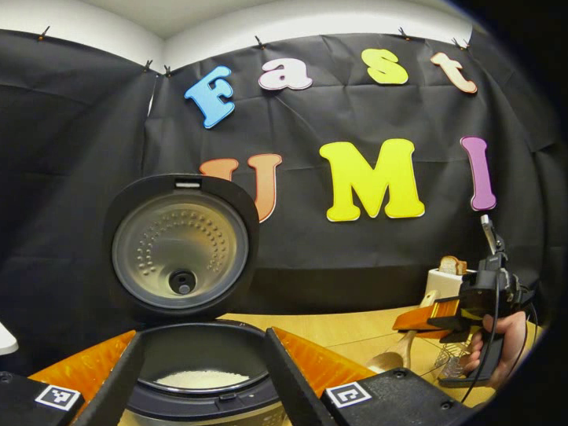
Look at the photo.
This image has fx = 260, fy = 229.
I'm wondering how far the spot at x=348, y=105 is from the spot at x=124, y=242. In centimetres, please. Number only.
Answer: 84.6
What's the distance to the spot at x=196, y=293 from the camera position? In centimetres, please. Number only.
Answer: 32.7
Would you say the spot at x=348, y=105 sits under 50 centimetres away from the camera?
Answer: no
